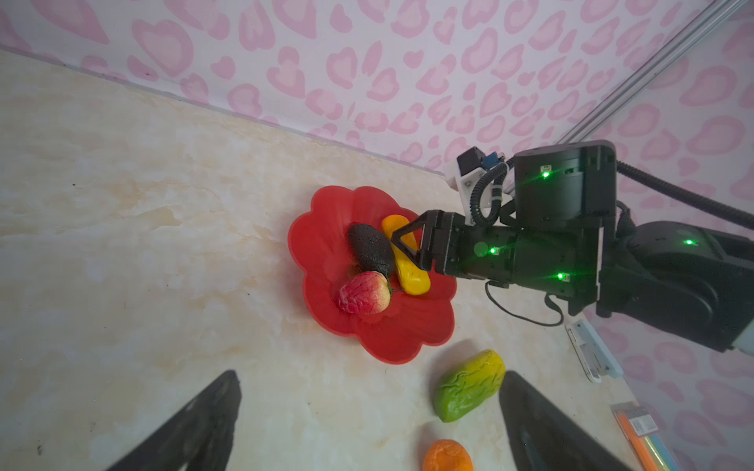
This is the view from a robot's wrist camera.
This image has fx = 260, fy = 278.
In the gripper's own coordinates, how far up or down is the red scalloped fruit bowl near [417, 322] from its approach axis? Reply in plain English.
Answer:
Go 179 mm down.
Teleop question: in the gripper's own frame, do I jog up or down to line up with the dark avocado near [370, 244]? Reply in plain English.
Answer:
You'd move down.
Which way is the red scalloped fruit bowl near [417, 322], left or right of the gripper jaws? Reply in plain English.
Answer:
Right, that's it.
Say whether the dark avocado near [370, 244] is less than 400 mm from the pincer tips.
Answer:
yes
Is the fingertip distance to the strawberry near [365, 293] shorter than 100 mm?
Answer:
no
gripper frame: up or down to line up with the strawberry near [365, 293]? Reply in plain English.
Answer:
Go down.
